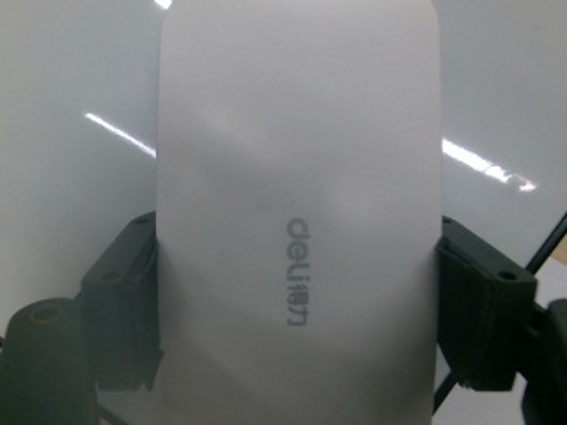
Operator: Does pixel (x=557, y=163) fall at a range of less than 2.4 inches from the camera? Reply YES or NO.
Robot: NO
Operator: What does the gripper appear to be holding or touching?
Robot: A white rounded rectangular object
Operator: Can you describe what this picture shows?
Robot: A pale rounded rectangular object with a grey "deli 得力" logo sits between black gripper fingers, in front of a glossy whitish surface with bright streaks of reflected light.
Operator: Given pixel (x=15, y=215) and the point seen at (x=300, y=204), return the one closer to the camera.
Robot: point seen at (x=300, y=204)
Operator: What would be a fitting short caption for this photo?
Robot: White object between gripper fingers
